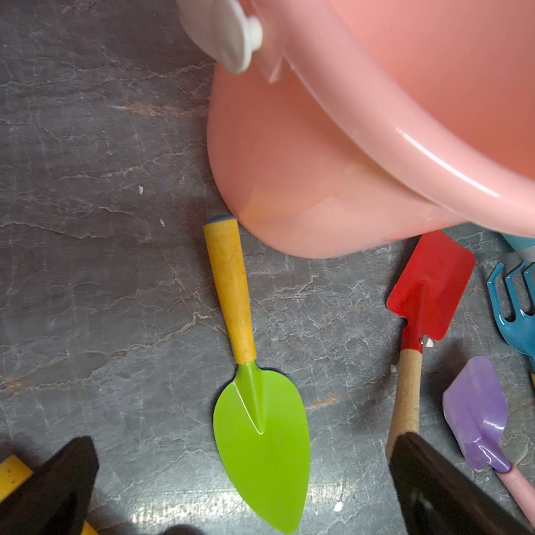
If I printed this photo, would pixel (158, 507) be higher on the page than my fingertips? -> No.
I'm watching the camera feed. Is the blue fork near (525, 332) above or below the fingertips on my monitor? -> In the picture, the blue fork near (525, 332) is above the fingertips.
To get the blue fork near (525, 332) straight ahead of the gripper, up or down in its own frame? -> Move the gripper down.
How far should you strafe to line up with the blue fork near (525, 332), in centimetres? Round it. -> Estimate: 30 centimetres right.
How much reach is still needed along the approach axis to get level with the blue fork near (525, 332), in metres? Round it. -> Approximately 0.20 metres.
